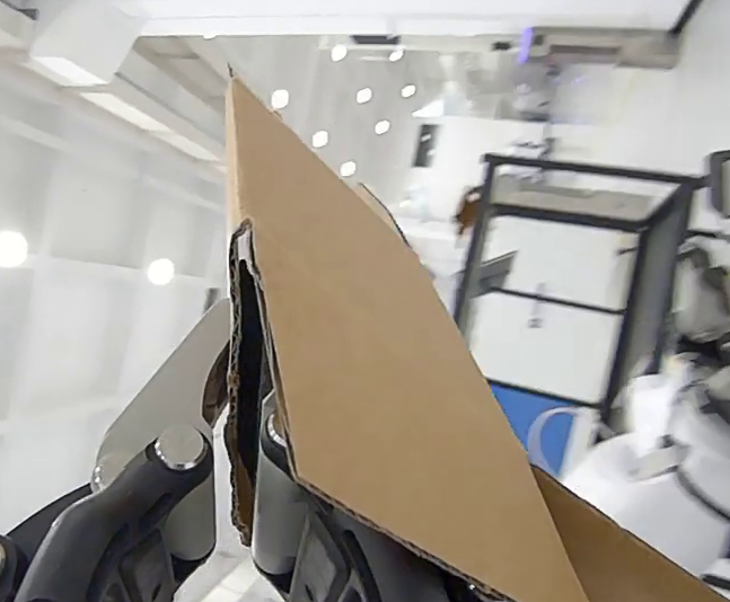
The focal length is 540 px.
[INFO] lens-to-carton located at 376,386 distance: 0.3 ft
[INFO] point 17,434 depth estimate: 11.7 ft
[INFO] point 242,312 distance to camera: 0.4 ft
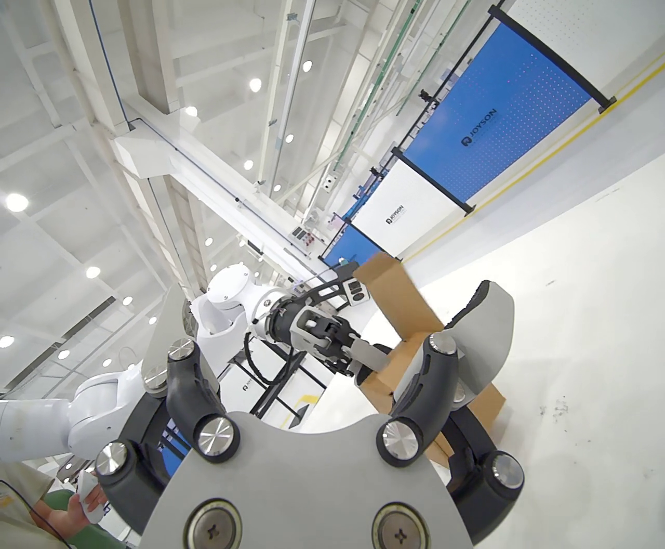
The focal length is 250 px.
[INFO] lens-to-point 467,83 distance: 7.0 ft
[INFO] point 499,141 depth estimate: 7.4 ft
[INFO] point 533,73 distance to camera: 6.0 ft
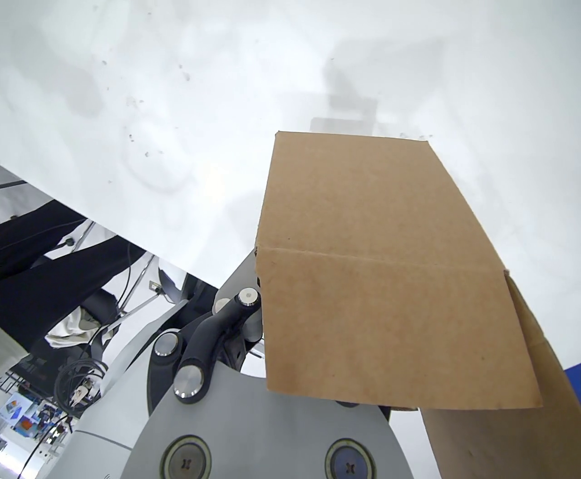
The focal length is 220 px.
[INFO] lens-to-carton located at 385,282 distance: 0.2 ft
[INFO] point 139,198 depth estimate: 0.9 ft
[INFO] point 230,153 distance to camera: 0.7 ft
